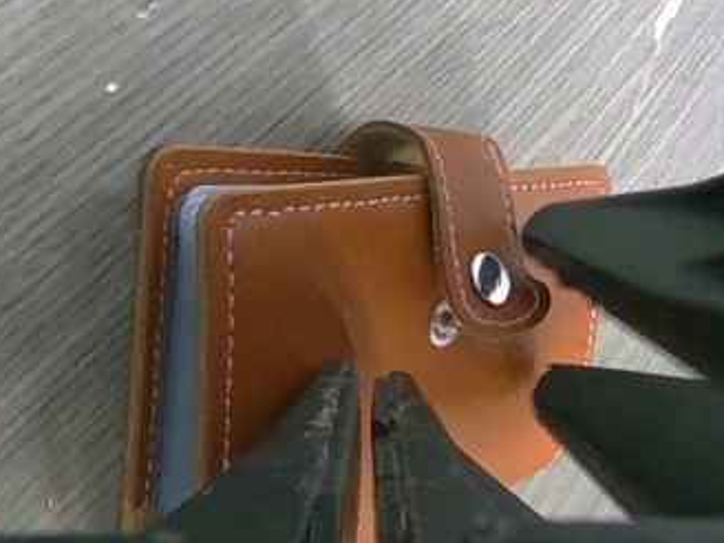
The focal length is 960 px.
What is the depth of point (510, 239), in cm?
16.7
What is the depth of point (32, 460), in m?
0.139
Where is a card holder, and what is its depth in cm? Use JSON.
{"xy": [318, 254], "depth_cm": 14.3}
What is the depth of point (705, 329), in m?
0.125
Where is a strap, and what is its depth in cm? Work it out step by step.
Pixel: (495, 292)
Endpoints: (404, 125), (537, 322)
Apparent span = √((537 - 404)² + (322 - 125)²) = 238 px
Actual span ≈ 4.2 cm
Distance = focal length × actual span / apparent span = 960 × 4.2 / 238 = 16.9 cm
